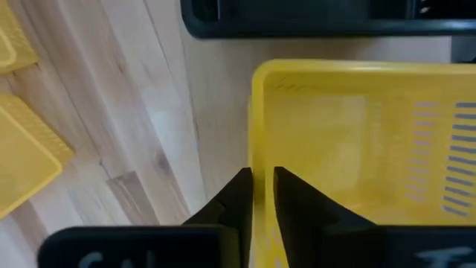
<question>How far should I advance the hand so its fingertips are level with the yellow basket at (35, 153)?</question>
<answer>Around 16.8 cm</answer>
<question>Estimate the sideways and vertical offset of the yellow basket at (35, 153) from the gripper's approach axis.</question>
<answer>26.0 cm to the left, 6.3 cm down</answer>
